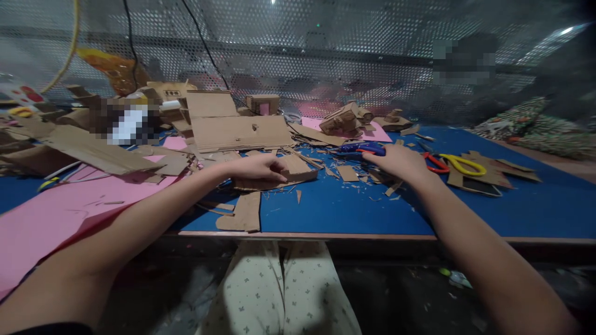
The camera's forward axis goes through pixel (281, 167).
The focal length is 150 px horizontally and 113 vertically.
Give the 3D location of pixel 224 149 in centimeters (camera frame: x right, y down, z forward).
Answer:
(-14.2, -6.1, 37.0)

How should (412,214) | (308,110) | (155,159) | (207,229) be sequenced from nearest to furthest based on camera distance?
(207,229), (412,214), (155,159), (308,110)

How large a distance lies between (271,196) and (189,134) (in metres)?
0.338

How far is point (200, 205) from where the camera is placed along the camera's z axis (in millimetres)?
256

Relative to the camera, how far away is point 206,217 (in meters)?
0.238

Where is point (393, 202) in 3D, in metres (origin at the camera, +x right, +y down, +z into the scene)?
(0.219, 0.091, 0.289)

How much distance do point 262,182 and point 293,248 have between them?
1.355 feet

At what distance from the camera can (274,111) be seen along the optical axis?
539 millimetres

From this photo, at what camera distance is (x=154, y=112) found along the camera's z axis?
18.70 inches

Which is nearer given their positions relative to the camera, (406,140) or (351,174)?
(351,174)

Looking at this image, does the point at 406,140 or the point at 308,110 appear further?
the point at 308,110

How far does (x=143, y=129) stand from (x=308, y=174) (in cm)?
52.8

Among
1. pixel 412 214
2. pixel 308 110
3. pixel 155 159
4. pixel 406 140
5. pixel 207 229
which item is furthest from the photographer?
pixel 308 110

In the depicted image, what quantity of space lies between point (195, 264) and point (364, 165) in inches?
43.41

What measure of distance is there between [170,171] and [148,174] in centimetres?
4.2

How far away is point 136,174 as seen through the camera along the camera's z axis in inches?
11.65

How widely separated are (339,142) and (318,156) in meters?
0.116

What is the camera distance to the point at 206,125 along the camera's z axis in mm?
366

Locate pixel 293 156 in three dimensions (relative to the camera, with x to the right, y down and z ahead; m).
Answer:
(0.031, -0.036, 0.376)

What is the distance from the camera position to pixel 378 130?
55.2cm

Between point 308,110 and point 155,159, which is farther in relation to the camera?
point 308,110

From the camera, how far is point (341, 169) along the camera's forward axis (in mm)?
359

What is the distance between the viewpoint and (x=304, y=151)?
42.5 cm
